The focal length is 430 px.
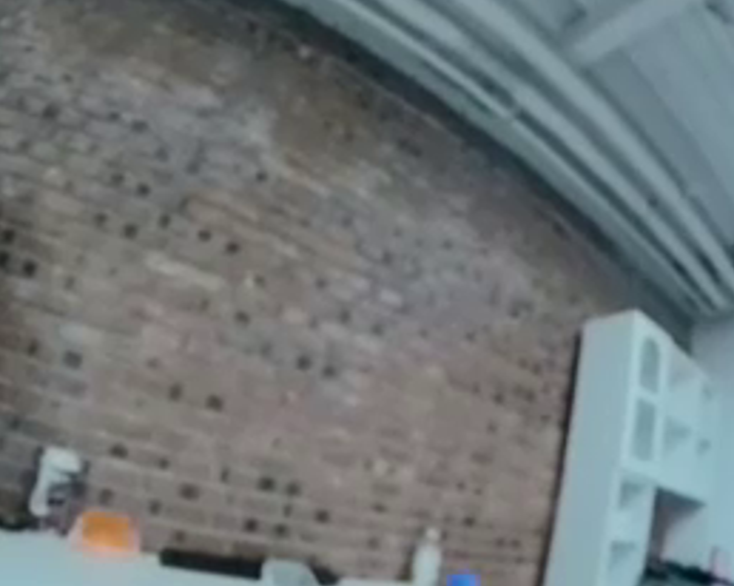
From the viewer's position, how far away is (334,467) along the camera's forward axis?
114.3cm

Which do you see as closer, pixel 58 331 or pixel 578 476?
pixel 58 331

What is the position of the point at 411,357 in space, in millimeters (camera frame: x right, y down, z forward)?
(137, 200, 1356)

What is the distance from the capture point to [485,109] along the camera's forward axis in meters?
1.796

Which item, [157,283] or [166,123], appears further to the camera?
[166,123]

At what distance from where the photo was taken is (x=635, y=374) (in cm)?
141.0

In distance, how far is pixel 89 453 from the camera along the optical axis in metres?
0.905

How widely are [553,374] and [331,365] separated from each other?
963 mm

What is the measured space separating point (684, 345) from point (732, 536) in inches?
49.94

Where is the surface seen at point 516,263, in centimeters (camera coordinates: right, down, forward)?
(59.3, -13.8, 169.3)

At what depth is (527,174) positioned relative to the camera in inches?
74.39

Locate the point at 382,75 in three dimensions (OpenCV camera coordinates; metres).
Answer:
(0.039, -0.829, 1.644)

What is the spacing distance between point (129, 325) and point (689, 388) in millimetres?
2206

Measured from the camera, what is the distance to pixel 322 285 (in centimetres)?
129.4

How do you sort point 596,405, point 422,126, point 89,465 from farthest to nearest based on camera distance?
point 422,126 → point 596,405 → point 89,465

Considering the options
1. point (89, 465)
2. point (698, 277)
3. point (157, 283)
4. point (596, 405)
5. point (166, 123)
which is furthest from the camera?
point (698, 277)

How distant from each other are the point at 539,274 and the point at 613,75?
1002 millimetres

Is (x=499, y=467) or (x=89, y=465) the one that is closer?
(x=89, y=465)

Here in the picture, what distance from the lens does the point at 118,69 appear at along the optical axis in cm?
120.2

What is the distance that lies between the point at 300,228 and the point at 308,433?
0.594 metres

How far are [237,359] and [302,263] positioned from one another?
339 millimetres

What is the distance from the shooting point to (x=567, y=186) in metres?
1.981

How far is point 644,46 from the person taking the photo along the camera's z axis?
5.192 feet
